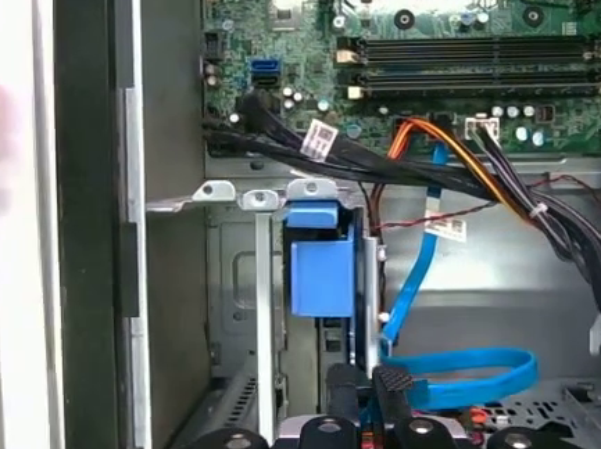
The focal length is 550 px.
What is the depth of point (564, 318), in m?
0.340
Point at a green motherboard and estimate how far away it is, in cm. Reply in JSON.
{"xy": [411, 24], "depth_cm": 32.5}
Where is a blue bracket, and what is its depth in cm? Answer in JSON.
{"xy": [322, 262], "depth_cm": 19.0}
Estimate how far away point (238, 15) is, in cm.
33.1
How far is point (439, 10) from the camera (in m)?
0.324
